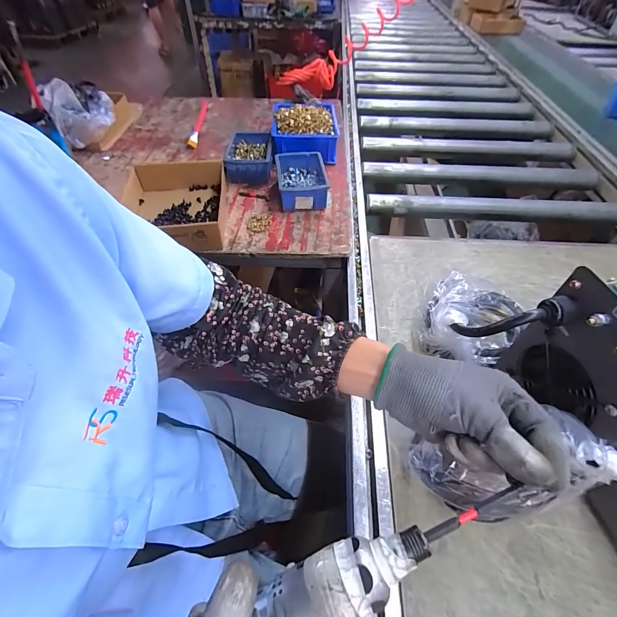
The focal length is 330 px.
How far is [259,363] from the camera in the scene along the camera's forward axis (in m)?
0.359

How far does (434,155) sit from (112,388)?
3.361ft

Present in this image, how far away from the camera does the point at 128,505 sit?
241 mm

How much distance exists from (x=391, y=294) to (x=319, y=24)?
208.1 cm

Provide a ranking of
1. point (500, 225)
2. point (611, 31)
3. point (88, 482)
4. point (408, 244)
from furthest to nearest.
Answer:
point (611, 31)
point (500, 225)
point (408, 244)
point (88, 482)

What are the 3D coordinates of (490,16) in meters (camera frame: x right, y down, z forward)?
(0.955, -1.536, 1.755)

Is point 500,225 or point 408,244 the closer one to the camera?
point 408,244

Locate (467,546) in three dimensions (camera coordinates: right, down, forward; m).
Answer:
(0.158, 0.235, 0.330)

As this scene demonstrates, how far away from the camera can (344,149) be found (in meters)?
0.849

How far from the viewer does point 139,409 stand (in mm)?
256

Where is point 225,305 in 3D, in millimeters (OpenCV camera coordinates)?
(-86, -3, 350)

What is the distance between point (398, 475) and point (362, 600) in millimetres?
194

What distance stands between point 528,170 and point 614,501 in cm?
79.6

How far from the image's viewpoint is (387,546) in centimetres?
20.8

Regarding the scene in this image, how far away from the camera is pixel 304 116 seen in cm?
75.2

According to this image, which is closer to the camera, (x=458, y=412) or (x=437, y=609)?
(x=458, y=412)

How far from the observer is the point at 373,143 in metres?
0.966

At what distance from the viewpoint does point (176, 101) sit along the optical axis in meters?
1.038

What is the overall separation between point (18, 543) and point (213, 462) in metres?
0.278

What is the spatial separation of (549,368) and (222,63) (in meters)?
2.614

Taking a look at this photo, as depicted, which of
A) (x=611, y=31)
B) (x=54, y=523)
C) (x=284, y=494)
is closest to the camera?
(x=54, y=523)

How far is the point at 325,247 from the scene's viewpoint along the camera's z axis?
586 mm

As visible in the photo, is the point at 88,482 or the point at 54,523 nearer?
the point at 54,523
